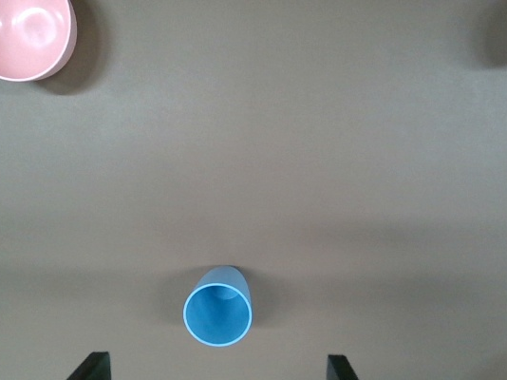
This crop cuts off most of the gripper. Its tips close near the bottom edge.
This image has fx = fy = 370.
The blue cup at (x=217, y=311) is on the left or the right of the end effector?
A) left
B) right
A)
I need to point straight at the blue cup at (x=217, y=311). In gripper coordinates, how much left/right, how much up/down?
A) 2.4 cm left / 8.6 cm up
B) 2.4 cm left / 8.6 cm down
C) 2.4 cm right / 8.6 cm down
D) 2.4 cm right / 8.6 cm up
B)
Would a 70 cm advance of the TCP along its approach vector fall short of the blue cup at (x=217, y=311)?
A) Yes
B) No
B)
